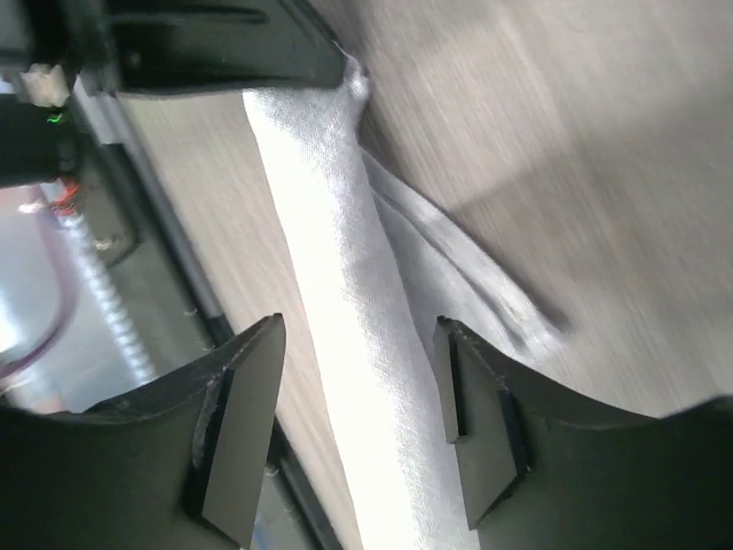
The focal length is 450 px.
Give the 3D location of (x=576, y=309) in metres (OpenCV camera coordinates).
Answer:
(0.074, 0.013, 0.158)

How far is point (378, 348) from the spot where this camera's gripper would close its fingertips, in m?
0.033

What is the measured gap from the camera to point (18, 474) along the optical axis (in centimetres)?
4.3

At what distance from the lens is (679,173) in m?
0.128

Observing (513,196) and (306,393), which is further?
(306,393)

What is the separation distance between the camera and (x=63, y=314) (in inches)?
17.95

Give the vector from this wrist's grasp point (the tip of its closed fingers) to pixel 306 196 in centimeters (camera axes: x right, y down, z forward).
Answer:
(-2.2, -4.9, 2.9)

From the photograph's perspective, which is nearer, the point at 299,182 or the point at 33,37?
the point at 33,37

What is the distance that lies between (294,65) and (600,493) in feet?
0.514

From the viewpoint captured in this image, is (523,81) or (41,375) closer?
(523,81)

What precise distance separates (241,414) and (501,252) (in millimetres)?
110

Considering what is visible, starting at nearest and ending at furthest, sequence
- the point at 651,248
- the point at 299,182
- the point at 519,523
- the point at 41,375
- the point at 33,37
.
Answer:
1. the point at 519,523
2. the point at 33,37
3. the point at 651,248
4. the point at 299,182
5. the point at 41,375

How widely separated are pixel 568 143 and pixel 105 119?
298 millimetres

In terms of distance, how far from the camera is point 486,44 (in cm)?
14.8

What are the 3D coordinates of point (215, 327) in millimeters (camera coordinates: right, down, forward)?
(-109, 38, 320)

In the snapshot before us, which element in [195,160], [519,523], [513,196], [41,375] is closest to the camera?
[519,523]

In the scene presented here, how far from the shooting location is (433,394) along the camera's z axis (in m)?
0.184

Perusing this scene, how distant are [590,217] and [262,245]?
16.5cm

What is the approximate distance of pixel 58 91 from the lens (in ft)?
0.400

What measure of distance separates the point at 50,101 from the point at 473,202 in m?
0.136

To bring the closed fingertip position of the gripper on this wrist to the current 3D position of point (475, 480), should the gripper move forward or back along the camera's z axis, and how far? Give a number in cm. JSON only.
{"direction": "back", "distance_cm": 4.7}

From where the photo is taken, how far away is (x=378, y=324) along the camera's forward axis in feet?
0.588

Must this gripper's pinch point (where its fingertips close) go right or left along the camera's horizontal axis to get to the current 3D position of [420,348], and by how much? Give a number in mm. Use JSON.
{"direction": "right", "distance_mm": 25}

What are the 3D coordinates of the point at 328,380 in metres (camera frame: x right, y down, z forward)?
(-0.017, 0.046, 0.194)

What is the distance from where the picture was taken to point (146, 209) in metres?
0.312

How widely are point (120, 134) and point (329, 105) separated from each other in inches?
7.78

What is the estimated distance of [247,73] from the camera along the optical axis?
15.7 cm
